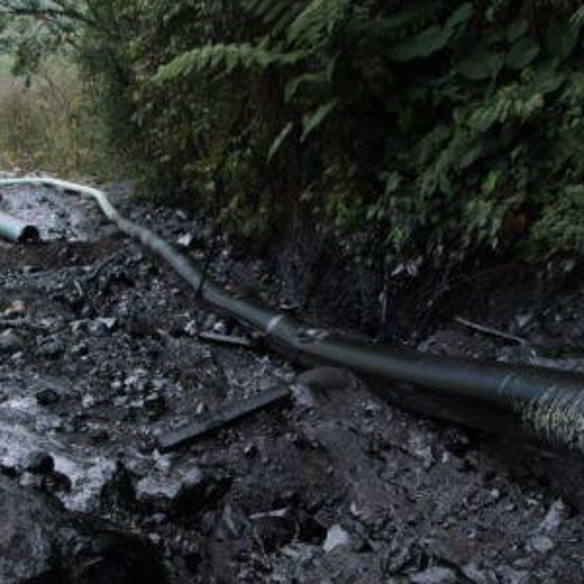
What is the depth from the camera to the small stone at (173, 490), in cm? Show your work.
Opposite edges: (134, 495), (212, 482)
Physical span parallel to the image plane: about 29.4 cm
Span in pixels = sqrt((212 - 134)^2 + (495 - 482)^2) = 79 px
Focal length: about 850 px
Distance = focal length * physical span / span in pixels = 850 * 29.4 / 79 = 316.3 cm
